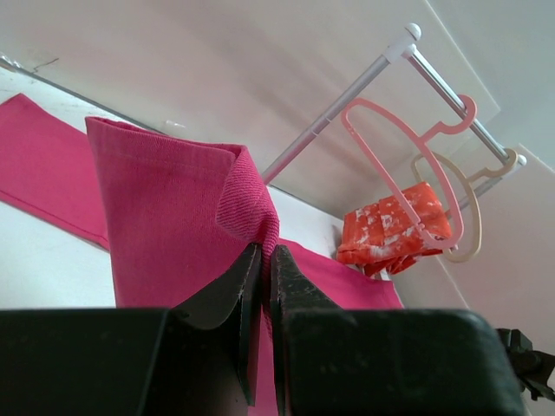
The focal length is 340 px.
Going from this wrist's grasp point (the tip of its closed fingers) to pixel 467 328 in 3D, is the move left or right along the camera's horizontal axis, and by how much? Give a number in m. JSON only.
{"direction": "right", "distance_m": 0.024}

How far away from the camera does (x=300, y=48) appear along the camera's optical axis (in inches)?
28.10

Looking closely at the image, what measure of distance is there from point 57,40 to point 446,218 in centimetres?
88.7

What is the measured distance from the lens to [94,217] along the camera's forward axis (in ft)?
1.672

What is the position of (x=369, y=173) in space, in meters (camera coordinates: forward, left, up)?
(1.054, -0.280, 0.122)

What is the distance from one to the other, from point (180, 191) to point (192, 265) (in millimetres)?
43

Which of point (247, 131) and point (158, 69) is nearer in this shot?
point (158, 69)

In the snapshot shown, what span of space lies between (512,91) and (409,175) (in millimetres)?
369

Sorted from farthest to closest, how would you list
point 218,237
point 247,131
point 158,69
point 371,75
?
point 247,131 → point 158,69 → point 371,75 → point 218,237

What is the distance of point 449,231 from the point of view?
2.586 ft

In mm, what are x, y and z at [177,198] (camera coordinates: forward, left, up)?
(183, 55, 8)

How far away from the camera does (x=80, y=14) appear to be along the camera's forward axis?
0.568 metres

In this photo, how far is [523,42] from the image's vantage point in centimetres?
86.3

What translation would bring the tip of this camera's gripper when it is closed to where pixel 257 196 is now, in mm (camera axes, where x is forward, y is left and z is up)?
(4, 4, 24)

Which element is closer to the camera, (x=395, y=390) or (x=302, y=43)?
(x=395, y=390)

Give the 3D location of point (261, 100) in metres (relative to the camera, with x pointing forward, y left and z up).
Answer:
(0.775, 0.042, 0.258)

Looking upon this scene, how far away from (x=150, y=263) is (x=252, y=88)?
0.626 m

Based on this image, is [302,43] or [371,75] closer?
[371,75]

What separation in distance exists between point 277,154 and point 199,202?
742 mm

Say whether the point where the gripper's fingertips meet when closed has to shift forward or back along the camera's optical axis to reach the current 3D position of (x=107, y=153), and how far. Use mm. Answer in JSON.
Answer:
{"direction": "forward", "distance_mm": 39}

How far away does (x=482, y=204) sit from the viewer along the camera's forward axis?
0.957 meters

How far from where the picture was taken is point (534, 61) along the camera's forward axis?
91.7 centimetres

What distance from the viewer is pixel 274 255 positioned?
0.128m

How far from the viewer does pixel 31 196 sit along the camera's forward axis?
0.466m

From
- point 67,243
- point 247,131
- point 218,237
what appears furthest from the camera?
point 247,131

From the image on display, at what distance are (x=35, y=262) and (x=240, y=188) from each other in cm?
39.4

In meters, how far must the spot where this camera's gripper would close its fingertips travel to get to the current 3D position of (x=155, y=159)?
0.082
